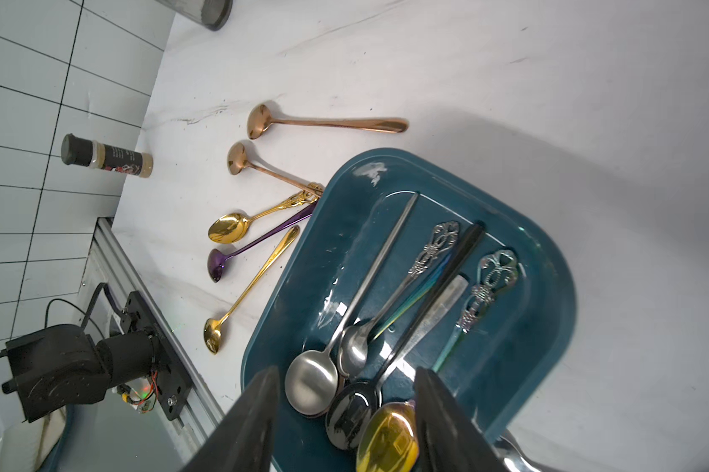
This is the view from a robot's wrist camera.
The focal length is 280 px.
Operator: Is 200 millimeters more than the distance from the fingertips to the purple spoon at (217, 260)? Return a boolean.
Robot: False
Operator: How far left or right should I steer the arm to line up with the iridescent gold spoon at (214, 323), in millimeters? A rough figure will do.
Robot: Left: 166 millimeters
Operator: What distance along the pointing axis separates the jaws from the iridescent gold spoon at (214, 323), in millimeters? A rough figure will do.
Robot: Approximately 202 millimeters
